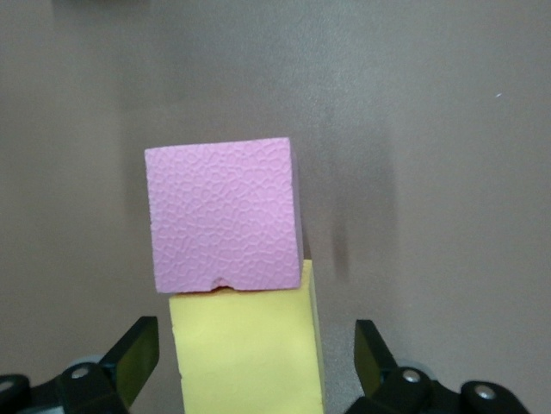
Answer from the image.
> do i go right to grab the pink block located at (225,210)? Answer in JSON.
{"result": false}
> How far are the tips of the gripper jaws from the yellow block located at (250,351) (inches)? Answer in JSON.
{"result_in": 1.1}
